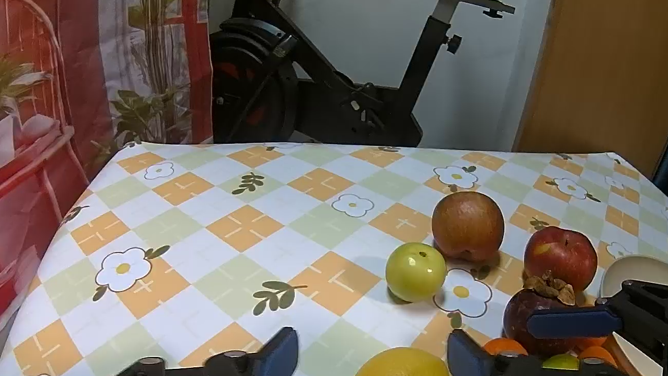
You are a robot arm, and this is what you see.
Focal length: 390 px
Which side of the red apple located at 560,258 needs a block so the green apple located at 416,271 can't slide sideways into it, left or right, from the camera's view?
Left

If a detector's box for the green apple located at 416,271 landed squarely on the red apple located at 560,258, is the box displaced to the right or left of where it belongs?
Right

